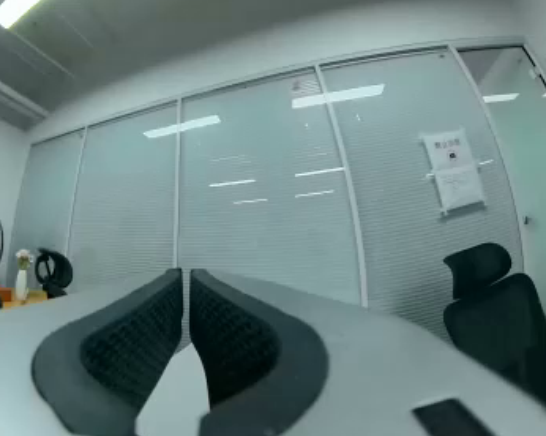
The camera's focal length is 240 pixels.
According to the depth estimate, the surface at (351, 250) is 1.50 m from the camera.
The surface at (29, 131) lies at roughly 1.94 m from the camera.
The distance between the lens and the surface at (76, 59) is 1.98 m.
